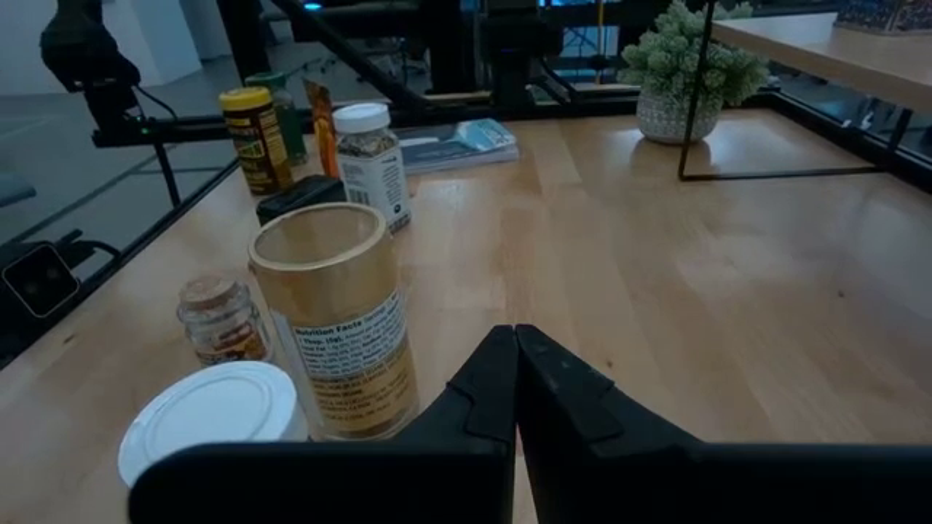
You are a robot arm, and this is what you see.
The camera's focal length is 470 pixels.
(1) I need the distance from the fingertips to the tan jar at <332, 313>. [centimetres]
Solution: 10.4
